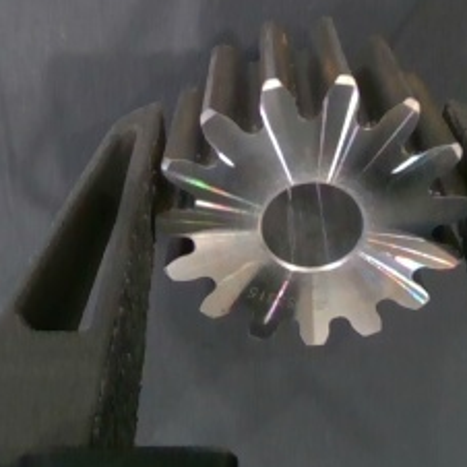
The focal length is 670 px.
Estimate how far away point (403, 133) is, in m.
0.096
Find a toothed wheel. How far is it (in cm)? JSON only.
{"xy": [315, 215], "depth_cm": 10.2}
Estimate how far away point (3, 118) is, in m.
0.159
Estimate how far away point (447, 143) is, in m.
0.099
